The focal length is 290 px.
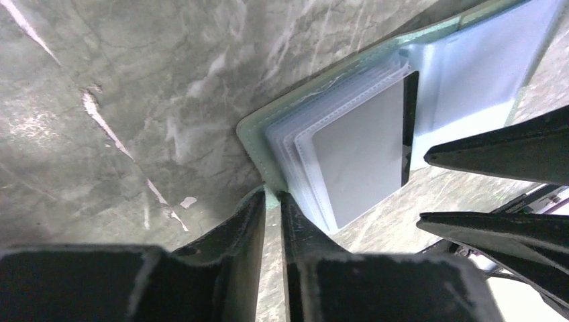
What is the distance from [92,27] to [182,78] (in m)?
0.027

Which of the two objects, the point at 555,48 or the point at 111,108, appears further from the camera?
the point at 555,48

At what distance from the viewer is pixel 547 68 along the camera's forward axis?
0.192 metres

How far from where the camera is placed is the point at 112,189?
0.112 metres

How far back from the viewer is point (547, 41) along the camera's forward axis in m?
0.171

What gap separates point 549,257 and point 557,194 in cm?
43.7

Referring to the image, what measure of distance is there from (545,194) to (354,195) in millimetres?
418

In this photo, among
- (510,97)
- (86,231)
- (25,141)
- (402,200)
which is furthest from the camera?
(402,200)

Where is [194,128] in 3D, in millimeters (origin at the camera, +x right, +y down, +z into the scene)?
(-34, -13, 109)

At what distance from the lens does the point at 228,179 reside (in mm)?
135

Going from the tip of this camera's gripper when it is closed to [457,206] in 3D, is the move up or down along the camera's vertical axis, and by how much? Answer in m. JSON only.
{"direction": "down", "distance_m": 0.030}

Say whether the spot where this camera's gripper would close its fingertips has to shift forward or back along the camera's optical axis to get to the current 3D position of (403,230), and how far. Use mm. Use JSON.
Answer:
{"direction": "forward", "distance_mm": 130}

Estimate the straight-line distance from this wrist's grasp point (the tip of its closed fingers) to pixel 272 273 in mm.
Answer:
97

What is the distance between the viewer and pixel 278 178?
0.458 feet

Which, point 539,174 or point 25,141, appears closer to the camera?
point 25,141

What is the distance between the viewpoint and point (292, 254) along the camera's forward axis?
0.237ft

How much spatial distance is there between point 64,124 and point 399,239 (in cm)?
29.1

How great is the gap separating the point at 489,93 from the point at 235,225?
0.159 metres

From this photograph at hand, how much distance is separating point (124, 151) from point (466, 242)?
0.498 ft

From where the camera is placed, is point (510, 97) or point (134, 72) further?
point (510, 97)

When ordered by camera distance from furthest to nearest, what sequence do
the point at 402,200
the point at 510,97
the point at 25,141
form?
the point at 402,200, the point at 510,97, the point at 25,141

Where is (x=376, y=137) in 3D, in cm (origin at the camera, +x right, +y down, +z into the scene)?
(4.3, -1.2, 13.3)

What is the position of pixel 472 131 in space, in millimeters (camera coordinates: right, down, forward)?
(116, -19, 177)

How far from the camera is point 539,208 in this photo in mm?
426

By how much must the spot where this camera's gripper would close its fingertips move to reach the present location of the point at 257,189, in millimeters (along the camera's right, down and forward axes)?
(-7, -4, -2)

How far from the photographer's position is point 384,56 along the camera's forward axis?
12.2 cm

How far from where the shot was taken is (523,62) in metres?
0.161
